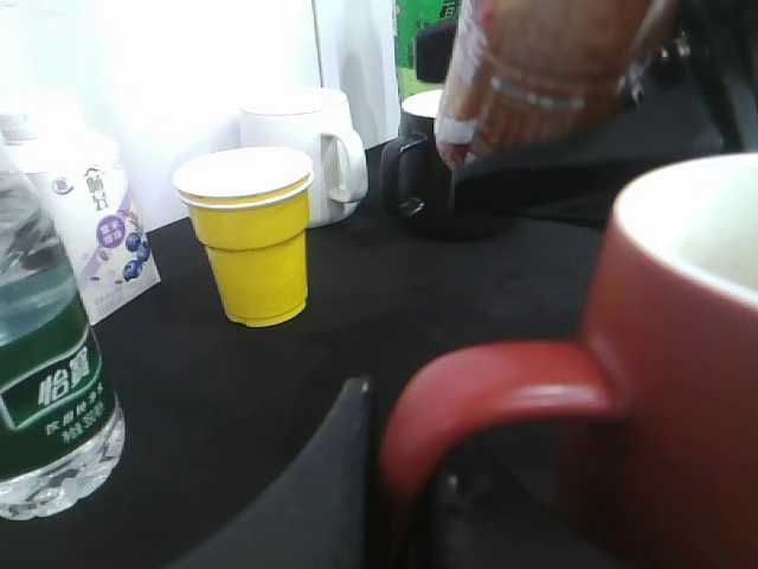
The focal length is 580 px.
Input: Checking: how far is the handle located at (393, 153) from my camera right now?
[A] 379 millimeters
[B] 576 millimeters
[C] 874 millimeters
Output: [A]
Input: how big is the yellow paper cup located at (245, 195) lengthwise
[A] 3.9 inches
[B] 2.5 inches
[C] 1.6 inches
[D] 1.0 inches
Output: [A]
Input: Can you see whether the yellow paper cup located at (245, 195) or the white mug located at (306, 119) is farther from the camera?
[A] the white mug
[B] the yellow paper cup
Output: [A]
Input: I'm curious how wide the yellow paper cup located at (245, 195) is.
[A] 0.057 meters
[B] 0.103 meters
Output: [A]
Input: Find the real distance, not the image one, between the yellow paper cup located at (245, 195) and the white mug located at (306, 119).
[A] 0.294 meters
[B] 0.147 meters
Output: [B]
